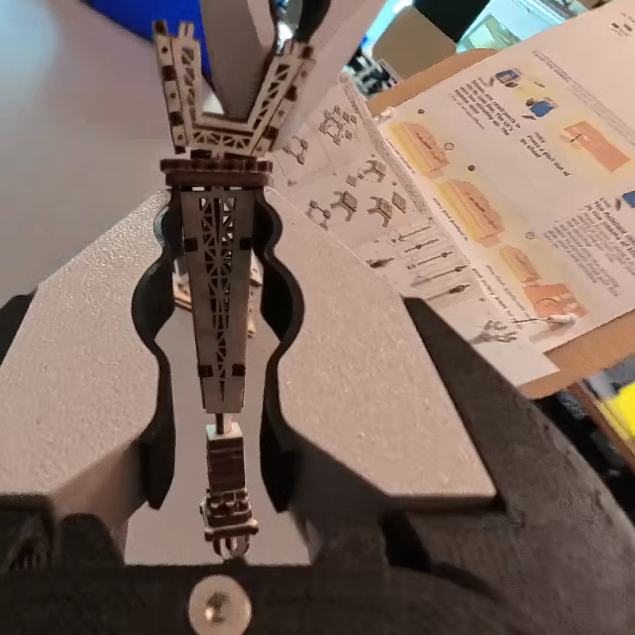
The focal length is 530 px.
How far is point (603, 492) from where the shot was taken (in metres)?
0.076

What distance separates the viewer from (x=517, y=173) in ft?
1.782

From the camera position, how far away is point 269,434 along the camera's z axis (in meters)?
0.081

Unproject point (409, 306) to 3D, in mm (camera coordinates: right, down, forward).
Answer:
(15, -3, 97)

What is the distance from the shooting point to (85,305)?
3.39 inches

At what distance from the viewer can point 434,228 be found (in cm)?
50.8

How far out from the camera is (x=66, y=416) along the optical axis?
0.070 meters

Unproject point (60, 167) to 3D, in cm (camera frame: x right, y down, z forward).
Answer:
(-18.0, -10.6, 33.8)

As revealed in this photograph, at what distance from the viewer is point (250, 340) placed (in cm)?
41.3

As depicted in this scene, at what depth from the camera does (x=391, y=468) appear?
0.073m

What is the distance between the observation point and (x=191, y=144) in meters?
0.121

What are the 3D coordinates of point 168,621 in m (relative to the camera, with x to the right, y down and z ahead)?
(-0.014, 0.027, 0.052)
